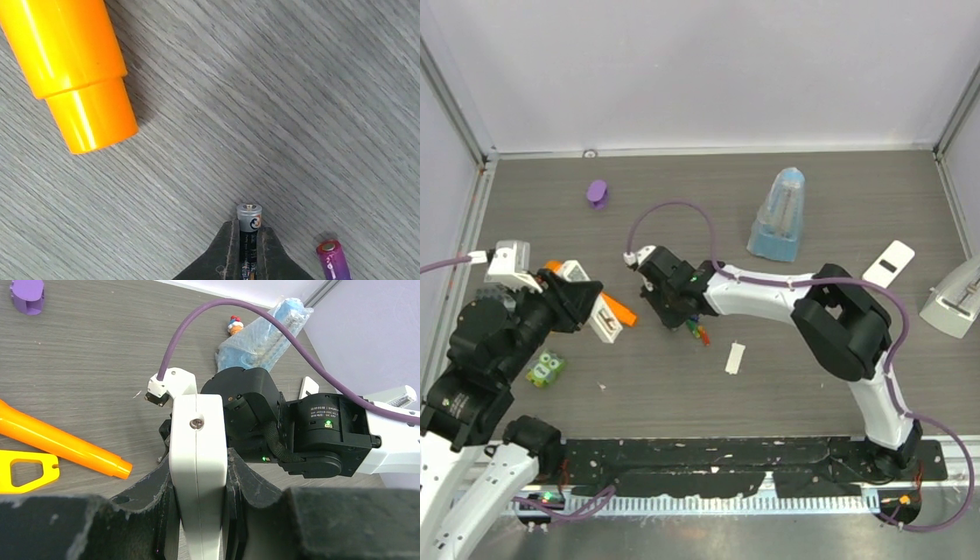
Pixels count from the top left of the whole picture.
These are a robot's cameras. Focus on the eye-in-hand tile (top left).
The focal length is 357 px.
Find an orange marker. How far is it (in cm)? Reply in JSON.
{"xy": [73, 76], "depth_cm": 10.8}
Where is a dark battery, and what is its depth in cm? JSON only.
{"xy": [250, 216], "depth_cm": 14.2}
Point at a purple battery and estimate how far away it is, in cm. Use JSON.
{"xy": [335, 267], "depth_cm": 14.5}
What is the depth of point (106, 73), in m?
0.113
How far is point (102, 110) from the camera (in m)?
0.115
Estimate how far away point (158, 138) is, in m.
0.141
